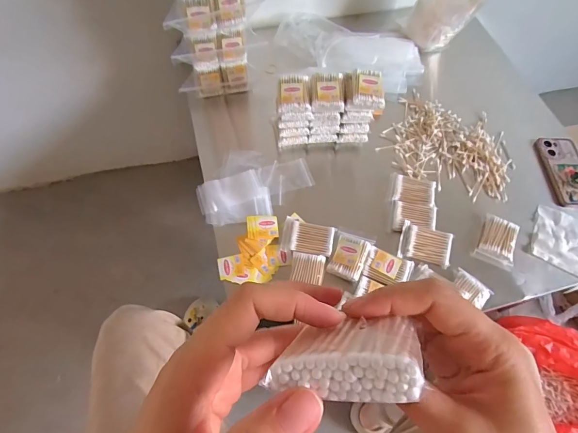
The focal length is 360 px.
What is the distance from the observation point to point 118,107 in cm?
106.1

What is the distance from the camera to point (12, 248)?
110.3cm

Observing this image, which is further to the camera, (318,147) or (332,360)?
(318,147)

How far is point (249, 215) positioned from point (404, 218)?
27.7 centimetres

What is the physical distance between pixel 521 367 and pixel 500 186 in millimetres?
617

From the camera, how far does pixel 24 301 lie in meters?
1.055

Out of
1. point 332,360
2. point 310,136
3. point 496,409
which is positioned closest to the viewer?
point 332,360

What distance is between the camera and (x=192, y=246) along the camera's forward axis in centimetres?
118.3

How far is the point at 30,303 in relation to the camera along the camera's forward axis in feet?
3.459

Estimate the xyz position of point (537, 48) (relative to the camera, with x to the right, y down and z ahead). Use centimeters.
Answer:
(121.2, -81.8, 175.7)

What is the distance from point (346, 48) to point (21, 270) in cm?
111.4

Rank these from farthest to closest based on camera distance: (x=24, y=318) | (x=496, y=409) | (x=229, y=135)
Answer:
1. (x=24, y=318)
2. (x=229, y=135)
3. (x=496, y=409)

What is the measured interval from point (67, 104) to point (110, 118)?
112mm

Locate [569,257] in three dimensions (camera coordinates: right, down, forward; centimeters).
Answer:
(49.2, 7.2, 63.4)

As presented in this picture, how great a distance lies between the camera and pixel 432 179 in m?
0.697

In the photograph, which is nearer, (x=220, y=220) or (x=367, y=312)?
(x=367, y=312)

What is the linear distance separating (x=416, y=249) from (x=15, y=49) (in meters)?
0.960

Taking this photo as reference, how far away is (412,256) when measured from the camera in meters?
0.625

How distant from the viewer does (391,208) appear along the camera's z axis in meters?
0.666

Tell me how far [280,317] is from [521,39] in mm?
2240

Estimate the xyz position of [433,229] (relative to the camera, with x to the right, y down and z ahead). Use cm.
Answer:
(25.3, 2.3, 63.3)

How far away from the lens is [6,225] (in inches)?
43.83

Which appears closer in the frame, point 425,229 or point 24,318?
point 425,229
